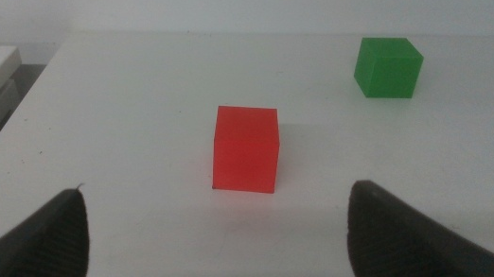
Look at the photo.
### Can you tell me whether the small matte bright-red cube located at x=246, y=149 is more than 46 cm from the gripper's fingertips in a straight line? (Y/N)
N.

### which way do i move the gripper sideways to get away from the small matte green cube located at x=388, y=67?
left

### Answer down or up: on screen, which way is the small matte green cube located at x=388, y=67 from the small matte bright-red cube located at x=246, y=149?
up

